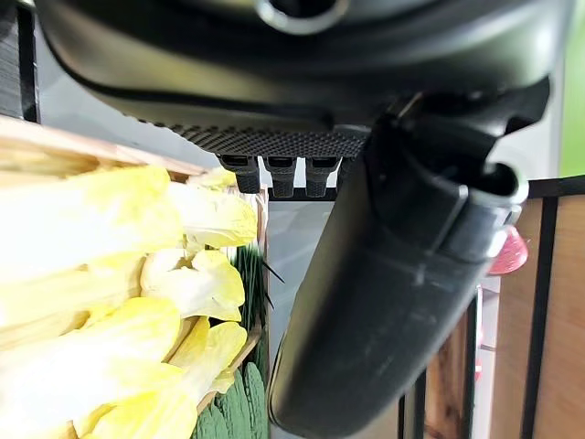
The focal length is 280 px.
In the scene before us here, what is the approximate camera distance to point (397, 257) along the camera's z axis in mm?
50

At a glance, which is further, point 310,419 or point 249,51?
point 310,419

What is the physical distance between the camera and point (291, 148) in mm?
96

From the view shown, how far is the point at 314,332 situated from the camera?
0.203 ft

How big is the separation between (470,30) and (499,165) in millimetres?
22

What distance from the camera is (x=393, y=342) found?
0.057 metres

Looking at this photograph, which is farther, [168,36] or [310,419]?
[310,419]

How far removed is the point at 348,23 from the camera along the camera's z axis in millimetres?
41

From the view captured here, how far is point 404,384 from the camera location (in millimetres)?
64

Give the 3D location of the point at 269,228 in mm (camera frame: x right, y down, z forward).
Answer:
(-108, -9, 819)

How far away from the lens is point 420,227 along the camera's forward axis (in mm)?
48

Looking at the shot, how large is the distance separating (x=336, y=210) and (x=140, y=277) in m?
0.374

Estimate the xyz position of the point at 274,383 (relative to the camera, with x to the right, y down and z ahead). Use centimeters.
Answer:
(-0.9, 4.5, 8.3)

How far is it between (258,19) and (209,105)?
0.020m

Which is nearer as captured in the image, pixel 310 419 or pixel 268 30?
pixel 268 30

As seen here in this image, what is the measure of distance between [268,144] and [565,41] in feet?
0.235

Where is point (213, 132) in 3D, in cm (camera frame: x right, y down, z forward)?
(-2.5, -2.6, 7.4)

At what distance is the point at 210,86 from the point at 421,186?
4.0 centimetres

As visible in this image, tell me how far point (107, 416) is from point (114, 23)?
36.8 centimetres

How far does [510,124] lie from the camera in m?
0.049

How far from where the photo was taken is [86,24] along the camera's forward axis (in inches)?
1.65
